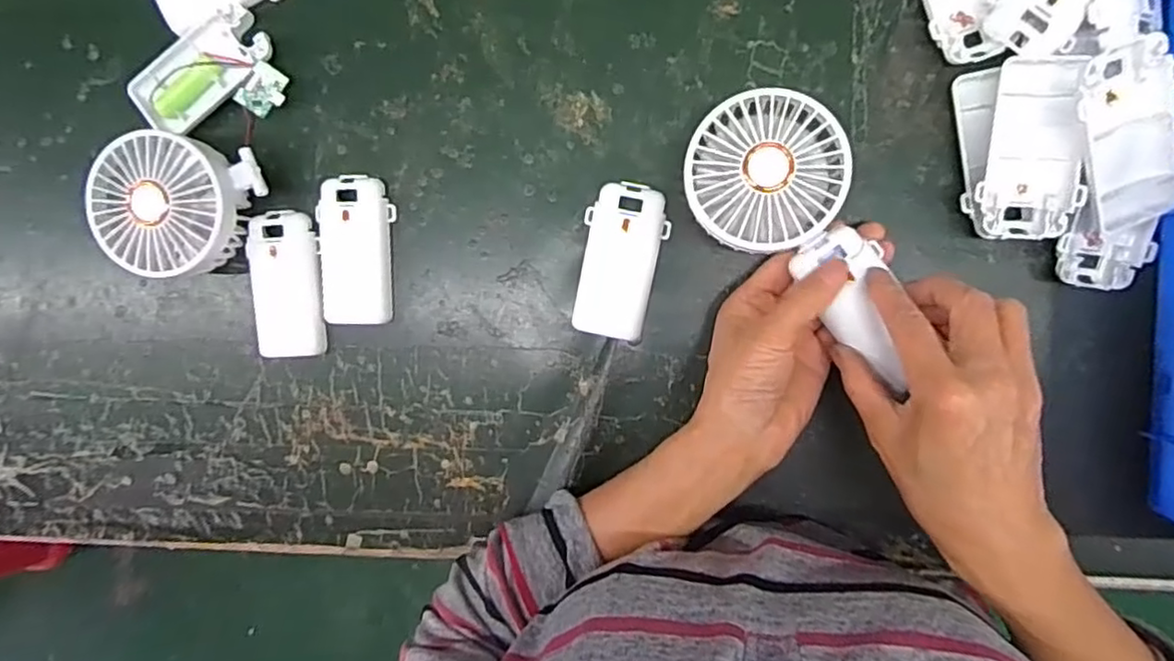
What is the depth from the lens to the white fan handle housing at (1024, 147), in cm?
35.5
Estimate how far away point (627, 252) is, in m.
0.390
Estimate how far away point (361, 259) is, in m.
0.410
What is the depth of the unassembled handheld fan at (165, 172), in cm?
39.7
